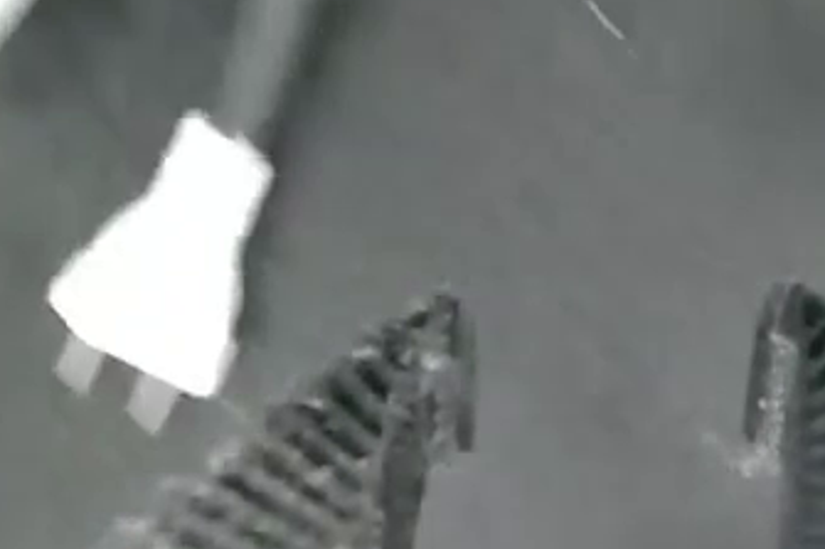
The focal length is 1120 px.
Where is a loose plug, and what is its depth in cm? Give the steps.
Location: (161, 267)
Opposite edges: (98, 229), (238, 313)
Span in the image = √((238 − 98)² + (313 − 229)²) = 163 px
Real span ≈ 2.5 cm
Depth = focal length × real span / span in the image = 1120 × 2.5 / 163 = 17.2 cm
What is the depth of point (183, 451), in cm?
19.5
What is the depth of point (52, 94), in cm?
16.9
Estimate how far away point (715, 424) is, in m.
0.188
